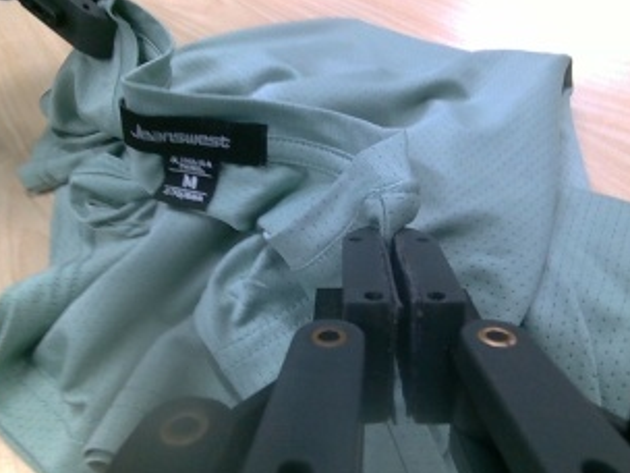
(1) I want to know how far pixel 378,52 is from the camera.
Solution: 23.2 cm.
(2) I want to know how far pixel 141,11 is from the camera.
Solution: 21.0 cm.
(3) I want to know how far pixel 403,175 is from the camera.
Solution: 13.2 cm.
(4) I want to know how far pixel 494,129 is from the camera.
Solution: 16.5 cm.
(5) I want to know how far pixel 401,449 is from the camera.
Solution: 9.3 cm.
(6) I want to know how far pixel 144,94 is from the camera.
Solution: 15.0 cm.
